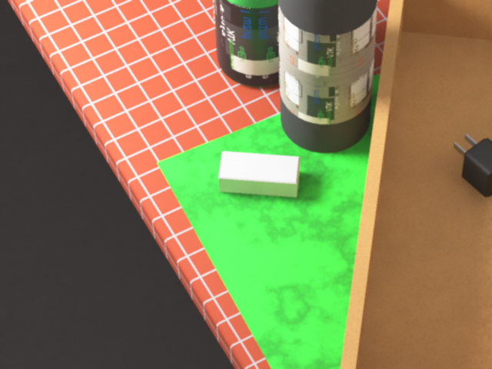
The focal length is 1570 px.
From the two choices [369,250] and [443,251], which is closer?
[369,250]

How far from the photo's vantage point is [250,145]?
131.2cm

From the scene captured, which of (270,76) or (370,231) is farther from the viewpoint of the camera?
(270,76)

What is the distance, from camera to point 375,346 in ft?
3.924

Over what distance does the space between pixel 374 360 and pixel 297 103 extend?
22.0cm

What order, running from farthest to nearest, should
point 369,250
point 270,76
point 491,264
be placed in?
point 270,76 → point 491,264 → point 369,250

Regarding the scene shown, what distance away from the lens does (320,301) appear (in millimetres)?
1224

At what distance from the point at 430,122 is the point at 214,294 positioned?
24.2 cm

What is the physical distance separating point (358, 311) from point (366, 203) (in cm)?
9.5

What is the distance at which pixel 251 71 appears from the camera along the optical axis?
132.8 cm

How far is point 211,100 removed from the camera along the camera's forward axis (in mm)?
1343

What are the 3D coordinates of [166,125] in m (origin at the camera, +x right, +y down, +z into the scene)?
(-0.067, -0.050, 1.329)

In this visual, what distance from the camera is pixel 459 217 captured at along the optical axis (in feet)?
4.138

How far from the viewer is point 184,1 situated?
140.9cm

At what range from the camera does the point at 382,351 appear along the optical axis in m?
1.193

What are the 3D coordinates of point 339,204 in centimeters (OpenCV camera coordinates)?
(7.6, 1.6, 127.6)

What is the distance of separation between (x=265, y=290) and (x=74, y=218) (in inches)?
36.95
